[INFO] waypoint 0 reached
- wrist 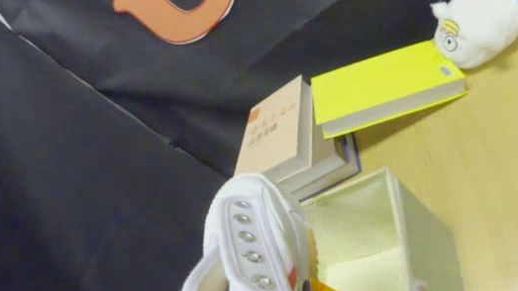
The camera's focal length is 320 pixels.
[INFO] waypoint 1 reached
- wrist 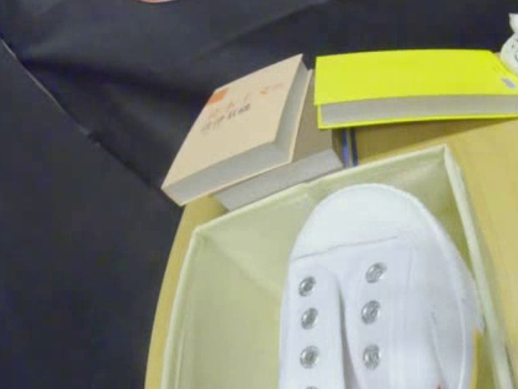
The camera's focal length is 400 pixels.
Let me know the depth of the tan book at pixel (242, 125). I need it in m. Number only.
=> 0.493
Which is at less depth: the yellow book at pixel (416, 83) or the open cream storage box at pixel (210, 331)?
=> open cream storage box
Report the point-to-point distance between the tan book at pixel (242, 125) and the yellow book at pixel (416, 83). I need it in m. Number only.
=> 0.218
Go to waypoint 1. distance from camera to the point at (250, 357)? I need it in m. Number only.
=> 0.301
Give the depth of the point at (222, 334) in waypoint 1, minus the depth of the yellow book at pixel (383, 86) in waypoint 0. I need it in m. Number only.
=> -0.226
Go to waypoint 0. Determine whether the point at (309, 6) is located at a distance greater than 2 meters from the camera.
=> nope
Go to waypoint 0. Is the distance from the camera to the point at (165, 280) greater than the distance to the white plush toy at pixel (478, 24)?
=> yep
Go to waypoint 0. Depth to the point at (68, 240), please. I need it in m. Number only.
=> 0.733
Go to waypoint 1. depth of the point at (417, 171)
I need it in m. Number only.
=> 0.247
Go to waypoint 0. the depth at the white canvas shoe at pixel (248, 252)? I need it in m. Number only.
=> 0.127
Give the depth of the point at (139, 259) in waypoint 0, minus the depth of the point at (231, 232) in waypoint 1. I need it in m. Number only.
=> 0.510
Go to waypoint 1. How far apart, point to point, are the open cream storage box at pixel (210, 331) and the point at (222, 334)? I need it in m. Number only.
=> 0.013
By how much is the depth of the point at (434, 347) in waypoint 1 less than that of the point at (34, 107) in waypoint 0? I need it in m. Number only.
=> 0.668
